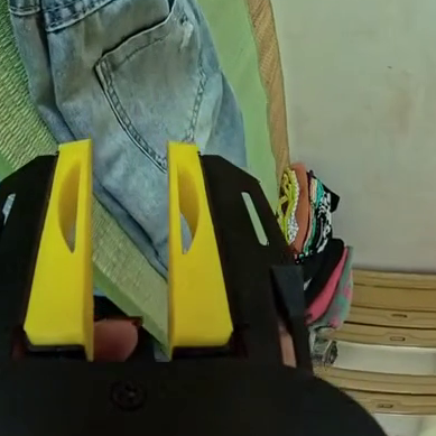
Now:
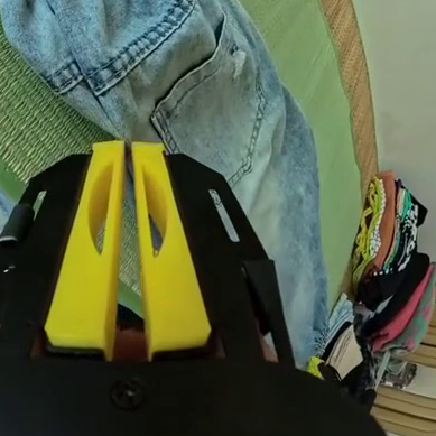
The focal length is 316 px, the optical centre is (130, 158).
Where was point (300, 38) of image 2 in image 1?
[229, 28]
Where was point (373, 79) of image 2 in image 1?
[287, 77]
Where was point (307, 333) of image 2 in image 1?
hidden
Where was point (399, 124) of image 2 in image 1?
[310, 120]
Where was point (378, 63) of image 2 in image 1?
[292, 63]
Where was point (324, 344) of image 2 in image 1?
hidden
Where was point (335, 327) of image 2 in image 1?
hidden
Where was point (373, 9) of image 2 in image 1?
[291, 13]
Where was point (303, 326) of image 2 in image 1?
hidden
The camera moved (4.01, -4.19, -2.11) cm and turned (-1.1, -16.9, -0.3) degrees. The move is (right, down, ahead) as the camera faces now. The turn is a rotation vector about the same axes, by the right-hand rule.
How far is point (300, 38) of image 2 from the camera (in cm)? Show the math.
Match in image 1: (229, 28)
Lens distortion: too large to triangulate
Estimated depth ≈ 50.5 cm
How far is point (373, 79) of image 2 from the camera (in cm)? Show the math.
Match in image 1: (287, 77)
Lens distortion: too large to triangulate
Estimated depth ≈ 84.7 cm
